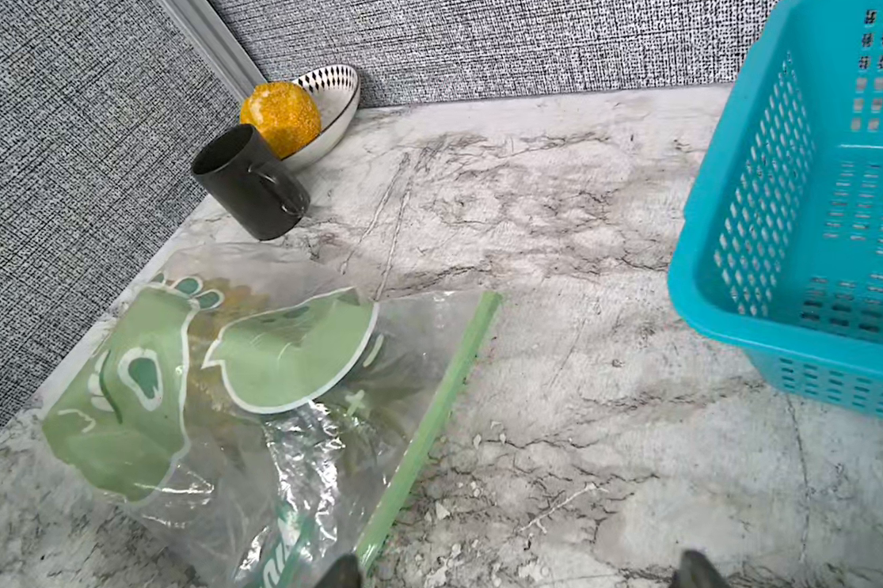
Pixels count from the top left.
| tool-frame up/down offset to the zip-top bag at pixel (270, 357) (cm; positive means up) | -9.9 |
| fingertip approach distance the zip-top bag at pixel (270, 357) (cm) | 21.5 |
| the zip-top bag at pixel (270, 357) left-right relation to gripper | left |
